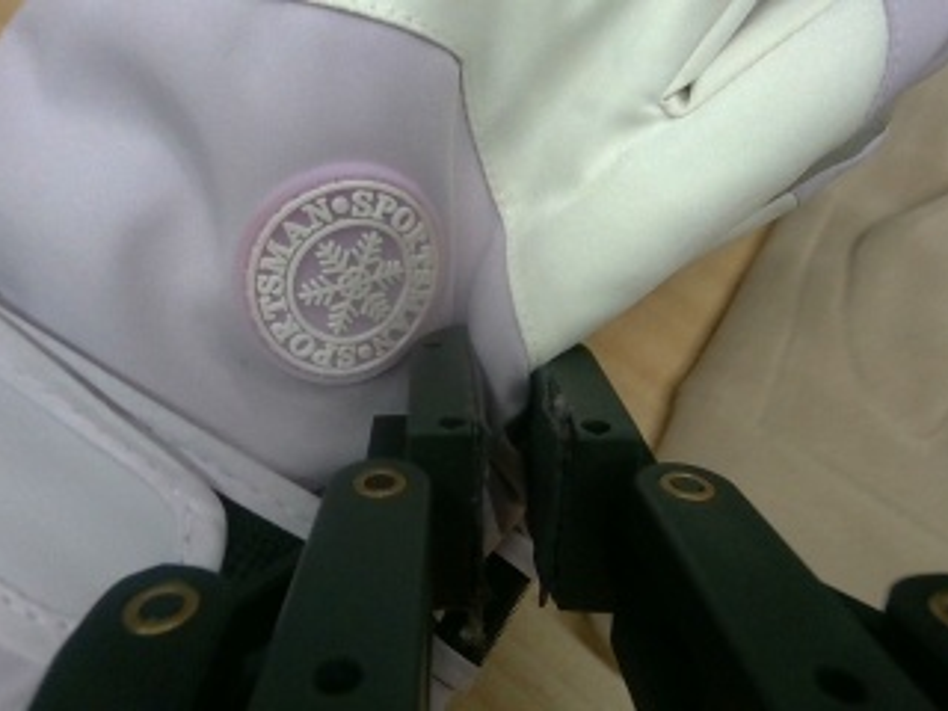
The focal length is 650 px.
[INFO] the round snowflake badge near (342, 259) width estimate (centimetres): 2.7
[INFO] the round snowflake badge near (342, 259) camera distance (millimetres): 90
